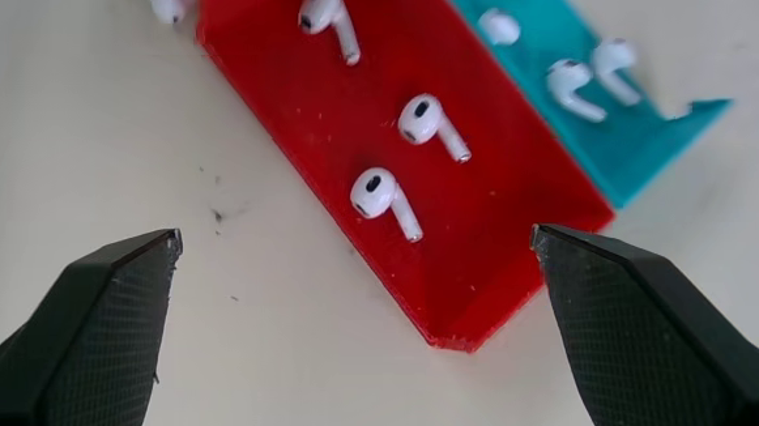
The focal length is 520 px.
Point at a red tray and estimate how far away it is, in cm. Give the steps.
Location: (316, 110)
Opposite edges: (310, 186), (486, 51)
Apparent span = √((486 − 310)² + (186 − 51)²) = 222 px
Actual span ≈ 9.4 cm
Distance = focal length × actual span ÷ apparent span = 520 × 9.4 ÷ 222 = 22.0 cm
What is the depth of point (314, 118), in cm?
22.0
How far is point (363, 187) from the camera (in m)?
0.210
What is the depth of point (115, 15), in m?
0.212
